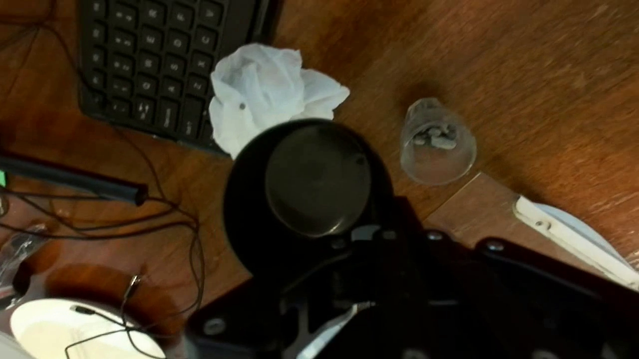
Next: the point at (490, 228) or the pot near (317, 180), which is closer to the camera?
The pot near (317, 180) is nearer.

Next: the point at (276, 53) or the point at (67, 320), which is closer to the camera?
The point at (276, 53) is nearer.

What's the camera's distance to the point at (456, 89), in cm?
29 cm, roughly.

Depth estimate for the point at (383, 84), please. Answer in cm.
The point at (383, 84) sits about 29 cm away.

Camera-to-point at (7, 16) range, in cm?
Looks like 29 cm.

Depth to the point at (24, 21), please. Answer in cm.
Roughly 30 cm from the viewpoint.

